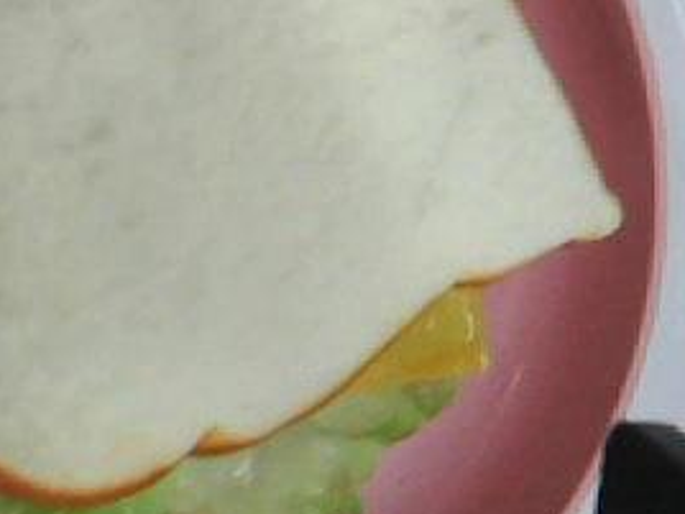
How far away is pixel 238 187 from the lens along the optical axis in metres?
0.199

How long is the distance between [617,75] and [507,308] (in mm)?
54

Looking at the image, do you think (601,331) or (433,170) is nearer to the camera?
(433,170)

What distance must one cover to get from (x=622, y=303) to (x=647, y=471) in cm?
16.7

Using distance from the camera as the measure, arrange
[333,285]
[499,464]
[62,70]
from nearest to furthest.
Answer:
[62,70] → [333,285] → [499,464]

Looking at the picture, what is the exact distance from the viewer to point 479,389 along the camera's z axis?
0.281m

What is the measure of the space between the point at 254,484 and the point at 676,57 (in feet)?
0.507

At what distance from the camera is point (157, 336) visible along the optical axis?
0.196 meters

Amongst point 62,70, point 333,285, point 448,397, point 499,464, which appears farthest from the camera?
point 499,464

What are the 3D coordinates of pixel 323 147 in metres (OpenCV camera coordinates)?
(-0.003, -0.018, 0.204)

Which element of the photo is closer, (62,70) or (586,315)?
(62,70)

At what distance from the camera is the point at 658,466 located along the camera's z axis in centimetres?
11.4

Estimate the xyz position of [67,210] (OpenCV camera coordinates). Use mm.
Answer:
(-41, -7, 187)

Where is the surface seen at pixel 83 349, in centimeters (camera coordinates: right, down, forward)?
(-3.9, 1.4, 19.1)

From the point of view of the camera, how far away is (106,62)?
188 millimetres

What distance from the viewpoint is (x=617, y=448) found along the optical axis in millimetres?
122

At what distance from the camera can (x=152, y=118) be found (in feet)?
0.628

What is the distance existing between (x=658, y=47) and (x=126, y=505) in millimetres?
173

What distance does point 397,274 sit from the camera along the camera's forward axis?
213 mm

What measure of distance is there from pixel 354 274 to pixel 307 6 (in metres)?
0.044

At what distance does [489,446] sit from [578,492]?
0.020 metres

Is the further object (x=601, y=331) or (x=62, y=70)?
(x=601, y=331)

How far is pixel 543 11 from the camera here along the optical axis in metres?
0.275
